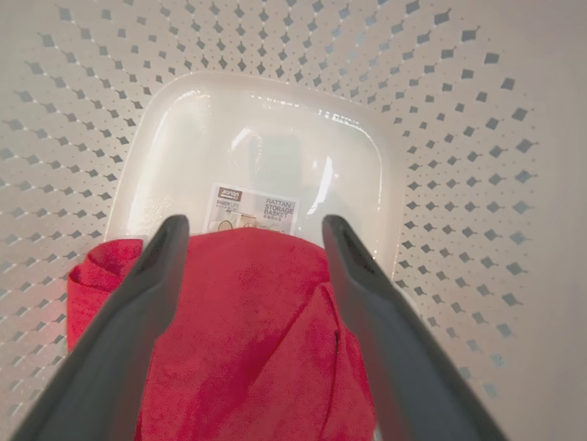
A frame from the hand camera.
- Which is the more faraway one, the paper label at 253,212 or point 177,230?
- the paper label at 253,212
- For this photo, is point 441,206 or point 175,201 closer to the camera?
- point 441,206
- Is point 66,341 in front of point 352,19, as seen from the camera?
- no
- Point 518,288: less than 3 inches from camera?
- no
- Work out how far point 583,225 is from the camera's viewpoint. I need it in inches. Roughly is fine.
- 5 inches
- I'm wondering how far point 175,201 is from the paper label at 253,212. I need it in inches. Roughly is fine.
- 2 inches
